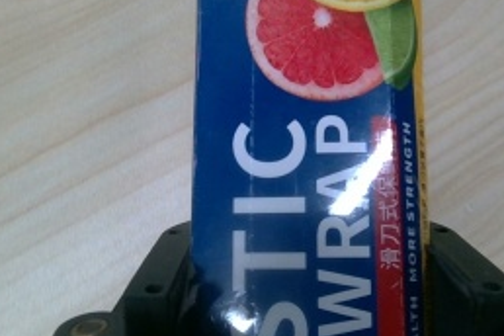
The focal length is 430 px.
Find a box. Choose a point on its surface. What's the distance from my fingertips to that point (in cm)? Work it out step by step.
Where the fingertips would meet: at (300, 253), depth ≈ 11.4 cm
Box: at (305, 317), depth ≈ 8.0 cm
Forward = object depth - fingertip depth = 8.0 - 11.4 = -3.4 cm
Right of the fingertips ≈ -0.2 cm
Down from the fingertips ≈ 1.0 cm
Straight-line distance = √(forward² + right² + down²) = √((-3.4)² + (-0.2)² + 1.0²) = 3.5 cm
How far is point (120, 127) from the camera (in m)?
0.137
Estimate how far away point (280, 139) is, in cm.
8.6
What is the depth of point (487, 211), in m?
0.148
